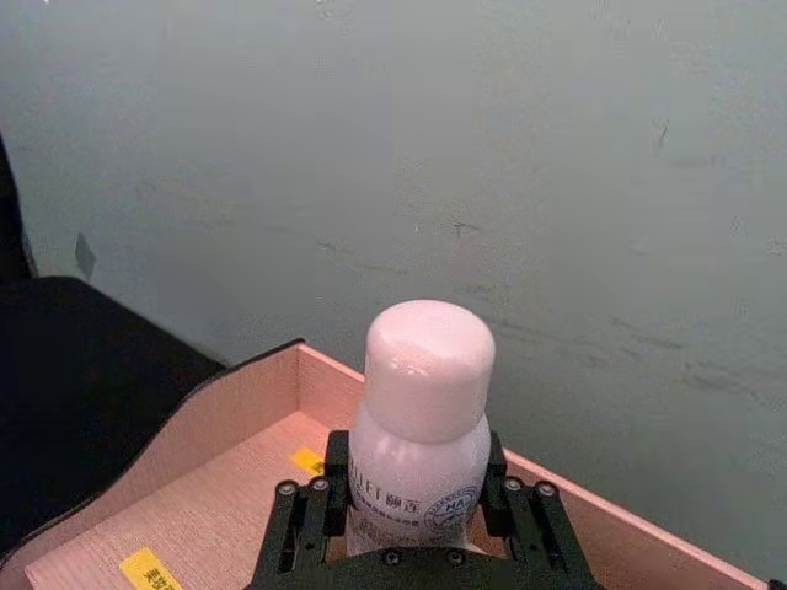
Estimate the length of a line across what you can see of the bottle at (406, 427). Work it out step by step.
Physical size ≈ 3.7 cm
Opposite edges: (355, 425), (489, 432)
Size in pixels = √((489 - 355)² + (432 - 425)²) = 134 px
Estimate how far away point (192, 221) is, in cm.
51.4
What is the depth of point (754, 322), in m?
0.242
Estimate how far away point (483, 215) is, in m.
0.311
